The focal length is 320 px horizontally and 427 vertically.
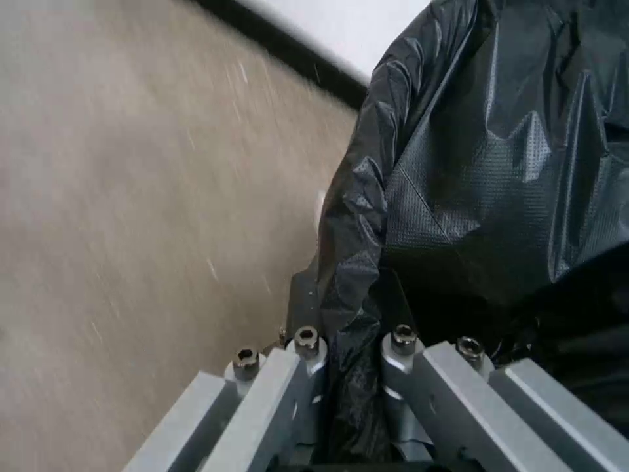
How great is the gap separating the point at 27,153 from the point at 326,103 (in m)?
0.417

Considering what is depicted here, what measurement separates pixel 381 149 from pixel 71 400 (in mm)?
344

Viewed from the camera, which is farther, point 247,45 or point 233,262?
point 247,45

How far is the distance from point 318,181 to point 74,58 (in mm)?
353

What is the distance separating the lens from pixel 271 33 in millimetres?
523

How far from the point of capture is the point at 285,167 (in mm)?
489

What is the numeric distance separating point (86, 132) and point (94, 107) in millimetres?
31

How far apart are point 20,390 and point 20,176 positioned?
0.574 feet

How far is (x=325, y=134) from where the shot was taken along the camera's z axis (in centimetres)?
54.2

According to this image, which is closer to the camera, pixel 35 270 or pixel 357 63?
pixel 35 270

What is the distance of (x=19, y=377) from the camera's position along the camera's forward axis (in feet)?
0.972

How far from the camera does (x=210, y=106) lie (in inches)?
18.62

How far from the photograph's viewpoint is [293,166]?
19.51 inches

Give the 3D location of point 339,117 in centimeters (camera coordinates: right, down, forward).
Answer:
(4.5, -16.5, 56.7)

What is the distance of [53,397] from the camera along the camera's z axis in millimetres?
300

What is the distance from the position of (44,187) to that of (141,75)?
0.169m

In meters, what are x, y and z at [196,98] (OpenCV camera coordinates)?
(-0.172, -0.157, 0.469)

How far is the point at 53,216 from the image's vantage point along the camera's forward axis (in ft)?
1.144

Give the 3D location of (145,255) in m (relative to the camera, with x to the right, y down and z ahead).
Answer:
(-0.195, 0.013, 0.370)

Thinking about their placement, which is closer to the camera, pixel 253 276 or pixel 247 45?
pixel 253 276

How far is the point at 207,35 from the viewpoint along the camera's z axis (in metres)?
0.513
